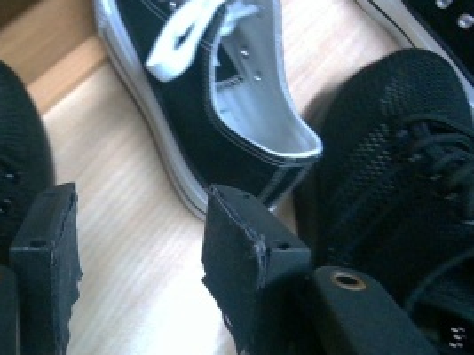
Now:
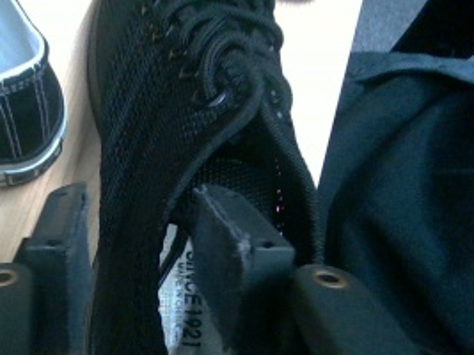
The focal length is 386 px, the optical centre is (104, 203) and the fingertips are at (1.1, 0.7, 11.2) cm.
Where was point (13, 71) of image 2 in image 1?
[302, 154]
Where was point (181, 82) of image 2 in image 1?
[434, 199]
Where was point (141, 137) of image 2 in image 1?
[382, 226]
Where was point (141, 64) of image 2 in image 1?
[379, 173]
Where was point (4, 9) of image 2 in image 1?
[262, 99]
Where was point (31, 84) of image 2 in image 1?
[304, 165]
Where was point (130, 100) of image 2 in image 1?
[367, 196]
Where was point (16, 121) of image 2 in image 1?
[278, 186]
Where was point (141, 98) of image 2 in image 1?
[380, 198]
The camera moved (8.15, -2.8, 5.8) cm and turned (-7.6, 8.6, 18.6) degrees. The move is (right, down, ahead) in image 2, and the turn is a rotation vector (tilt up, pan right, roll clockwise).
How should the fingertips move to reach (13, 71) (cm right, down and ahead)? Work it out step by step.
Match in image 1: (302, 154)
Lens distortion: small
With the camera's turn undone = (302, 154) rotated by (7.6, -8.6, -18.6) degrees = (207, 55)
Parallax in x = 207 − 13 = 194 px
Pixels from centre = 207 − 104 = 103 px
Depth = (focal length × move right − pixels from centre × move ahead) ÷ parallax = (386 × 8.15 − 103 × 5.8) ÷ 194 = (3145.9 − 597.4) ÷ 194 = 2548.5 ÷ 194 = 13.1 cm
Right of the camera = (x − centre x) × depth ÷ focal length = (13 − 104) × 13.1 ÷ 386 = -3.1 cm
Down from the camera = (y − centre y) × depth ÷ focal length = (71 − 203) × 13.1 ÷ 386 = -4.5 cm
Offset = (right, down, depth) − fingertips = (-3.1, -4.5, 13.1) − (1.1, 0.7, 11.2) = (-4.2, -5.2, 1.9) cm
Is that point where the fingertips would close? no
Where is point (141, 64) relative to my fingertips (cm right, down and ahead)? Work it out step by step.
Match in image 1: (379, 173)
Lens distortion: small
With the camera's turn undone = (379, 173) rotated by (7.6, -8.6, -18.6) degrees = (278, 53)
Parallax in x = 278 − 141 = 137 px
Pixels from centre = 278 − 104 = 174 px
Depth = (focal length × move right − pixels from centre × move ahead) ÷ parallax = (386 × 8.15 − 174 × 5.8) ÷ 137 = (3145.9 − 1009.2) ÷ 137 = 2136.7 ÷ 137 = 15.6 cm
Right of the camera = (x − centre x) × depth ÷ focal length = (141 − 104) × 15.6 ÷ 386 = 1.5 cm
Down from the camera = (y − centre y) × depth ÷ focal length = (64 − 203) × 15.6 ÷ 386 = -5.6 cm
Offset = (right, down, depth) − fingertips = (1.5, -5.6, 15.6) − (1.1, 0.7, 11.2) = (0.4, -6.3, 4.4) cm
Is that point where the fingertips would close? no
